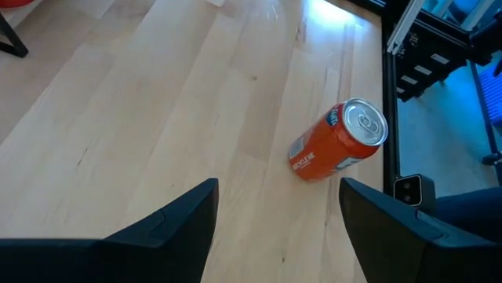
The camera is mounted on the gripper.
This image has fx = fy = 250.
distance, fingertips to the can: 0.17 m.
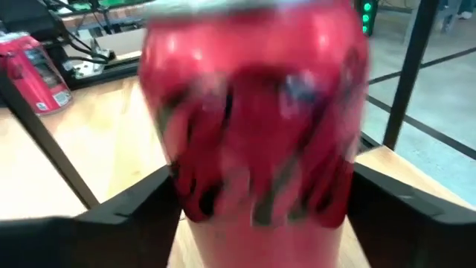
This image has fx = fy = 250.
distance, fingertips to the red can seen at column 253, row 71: 0.06 m.
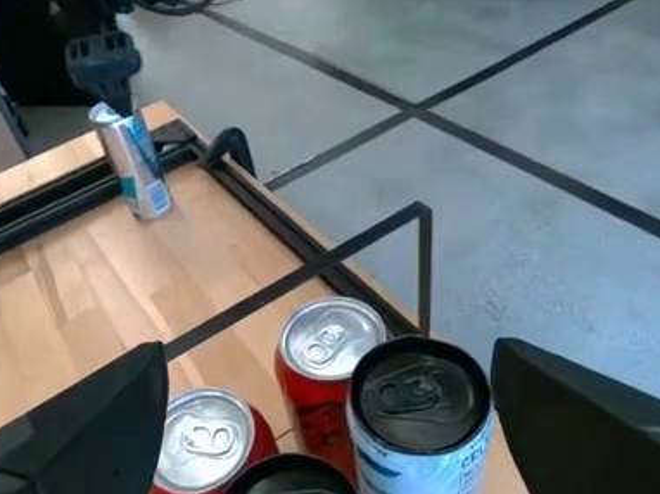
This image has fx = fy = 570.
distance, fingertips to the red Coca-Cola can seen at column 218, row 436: 0.17 m.
